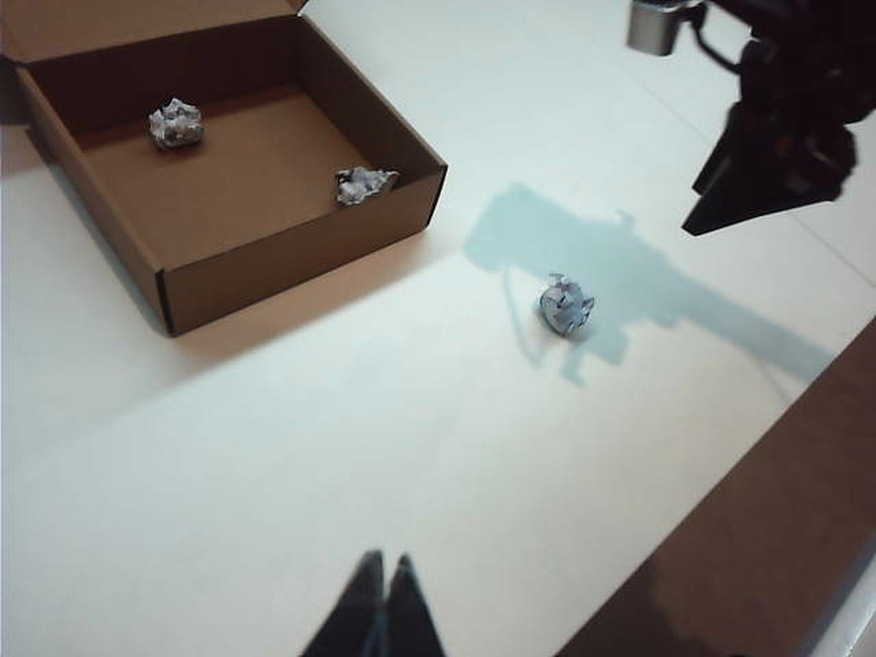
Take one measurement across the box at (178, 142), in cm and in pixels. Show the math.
Physical size ≈ 22.5 cm
Opposite edges: (88, 213), (322, 30)
Size in pixels = √((322 − 88)² + (213 − 30)²) = 297 px
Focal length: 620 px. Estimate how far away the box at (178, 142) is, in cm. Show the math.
Depth = focal length × physical size / size in pixels = 620 × 22.5 / 297 = 47.0 cm
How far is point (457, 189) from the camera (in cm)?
52.1
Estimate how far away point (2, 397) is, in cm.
34.0
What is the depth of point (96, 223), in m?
0.41
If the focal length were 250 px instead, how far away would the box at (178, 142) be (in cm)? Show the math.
Depth = focal length × physical size / size in pixels = 250 × 22.5 / 297 = 18.9 cm
